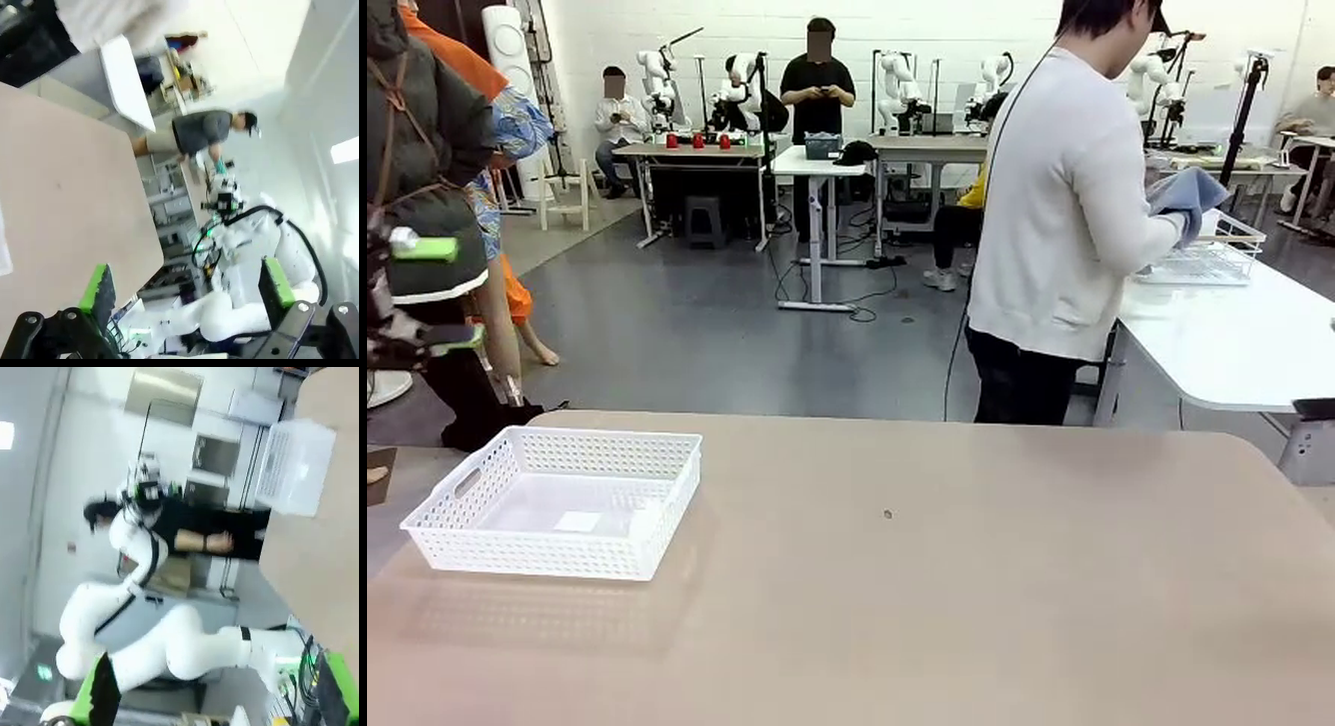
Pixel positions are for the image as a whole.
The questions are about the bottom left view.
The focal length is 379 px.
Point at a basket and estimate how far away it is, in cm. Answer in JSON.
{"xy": [295, 468], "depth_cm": 75.8}
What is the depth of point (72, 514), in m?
3.94
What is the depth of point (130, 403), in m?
3.77
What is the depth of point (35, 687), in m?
3.67
